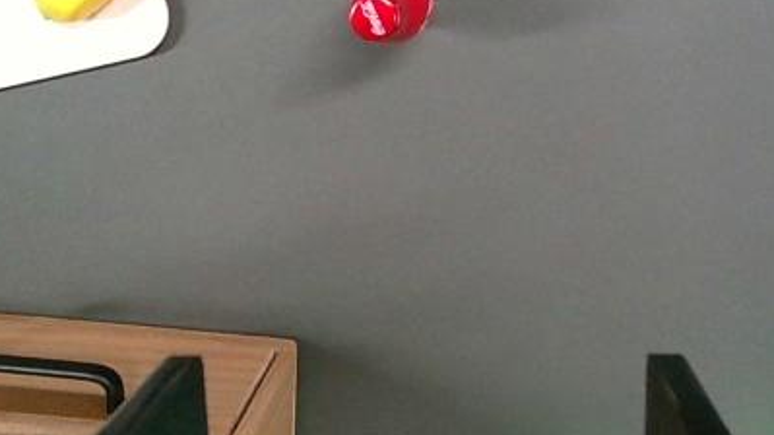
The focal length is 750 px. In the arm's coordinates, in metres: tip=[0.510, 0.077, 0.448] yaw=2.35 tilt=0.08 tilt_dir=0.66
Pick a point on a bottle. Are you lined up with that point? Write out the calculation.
Bottle: at (390, 4)
Spot straight below the gripper: (459, 61)
Gap right in the picture ≈ -0.032 m
Gap up in the picture ≈ 0.057 m
Picture right, in the arm's axes = (cos(yaw), sin(yaw)) = (cos(2.35), sin(2.35)) = (-0.703, 0.711)
Picture up, in the arm's axes = (-sin(yaw), cos(yaw)) = (-0.711, -0.703)
Move = gap right × picture right + gap up × picture up = -0.032 × (-0.703, 0.711) + 0.057 × (-0.711, -0.703) = (-0.018, -0.063) m
New position = tip + move = (0.510, 0.077) + (-0.018, -0.063) = (0.492, 0.014) m
Length of the move = √((-0.018)² + (-0.063)²) = 0.066 m
Lined up (within 0.02 m)? 0.066 ≥ 0.02, so no
